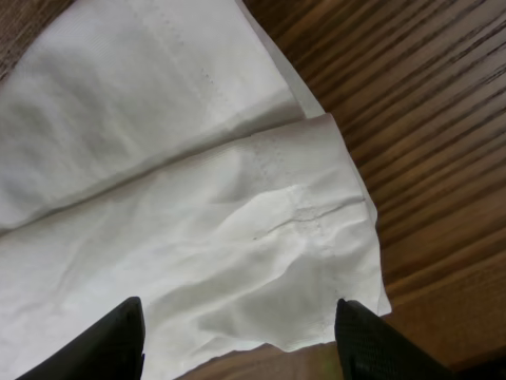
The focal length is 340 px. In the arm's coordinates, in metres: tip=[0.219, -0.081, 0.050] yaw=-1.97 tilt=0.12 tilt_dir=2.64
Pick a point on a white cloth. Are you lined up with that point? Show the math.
White cloth: at (231, 235)
Where the gripper would land: (249, 206)
Gap right in the picture: about -0.008 m
Gap up in the picture: about -0.016 m
Picture right, in the arm's axes = (cos(yaw), sin(yaw)) = (cos(-1.97), sin(-1.97)) = (-0.389, -0.921)
Picture up, in the arm's axes = (-sin(yaw), cos(yaw)) = (0.921, -0.389)
Move = gap right * picture right + gap up * picture up = -0.008 * (-0.389, -0.921) + (-0.016) * (0.921, -0.389) = (-0.012, 0.014) m
Goal = tip + move = (0.219, -0.081) + (-0.012, 0.014) = (0.207, -0.067) m
Length of the move = sqrt((-0.012)^2 + 0.014^2) = 0.018 m
Lined up (within 0.02 m)? 0.018 < 0.02, so yes
